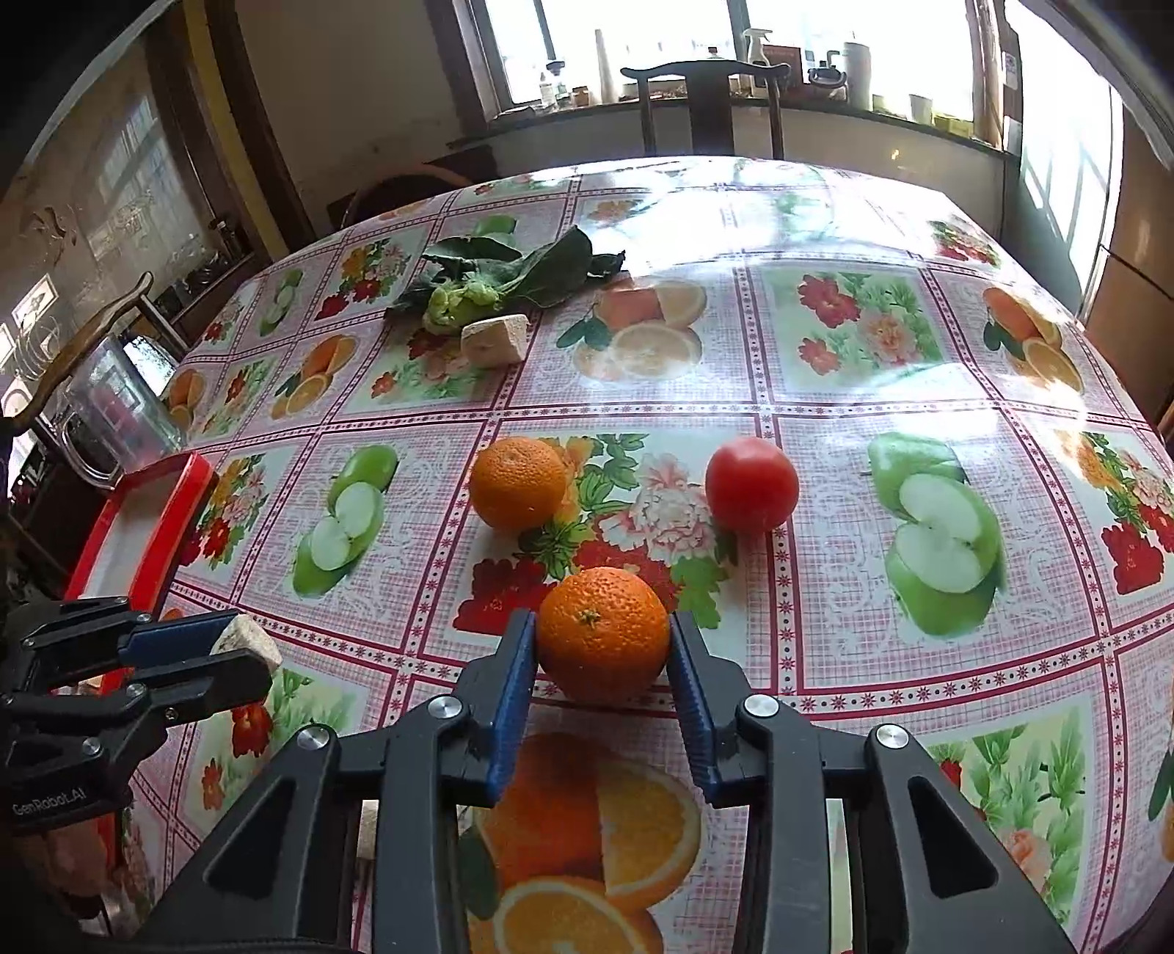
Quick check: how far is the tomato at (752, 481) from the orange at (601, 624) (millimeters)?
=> about 66 millimeters
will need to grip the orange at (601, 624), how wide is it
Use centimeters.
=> about 3.3 centimeters
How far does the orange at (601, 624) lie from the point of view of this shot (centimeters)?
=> about 10.4 centimeters
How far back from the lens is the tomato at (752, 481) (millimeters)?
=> about 135 millimeters
